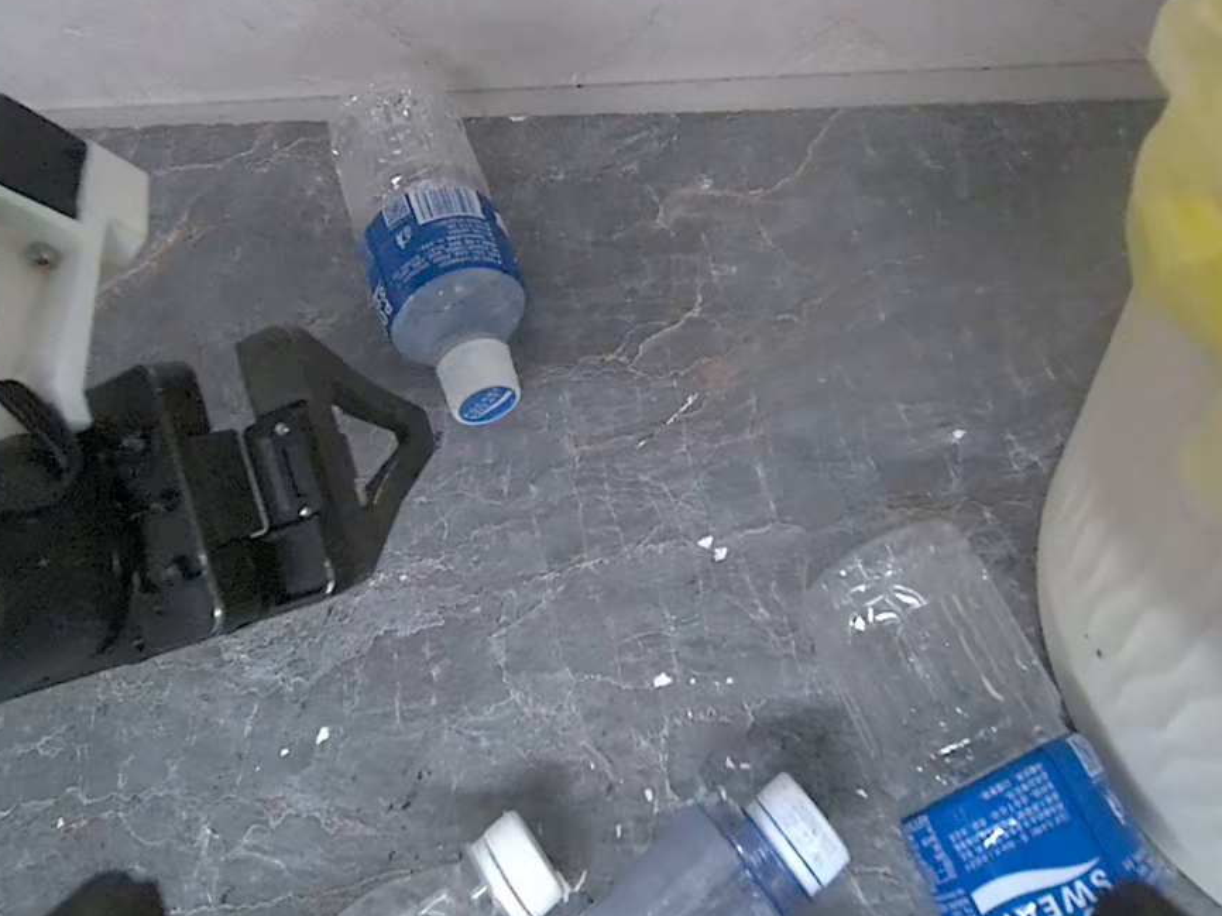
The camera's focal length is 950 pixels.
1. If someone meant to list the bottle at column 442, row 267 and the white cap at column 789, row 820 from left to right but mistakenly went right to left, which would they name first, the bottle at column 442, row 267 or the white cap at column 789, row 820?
the white cap
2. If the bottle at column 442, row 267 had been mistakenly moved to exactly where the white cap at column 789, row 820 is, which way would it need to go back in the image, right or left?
left
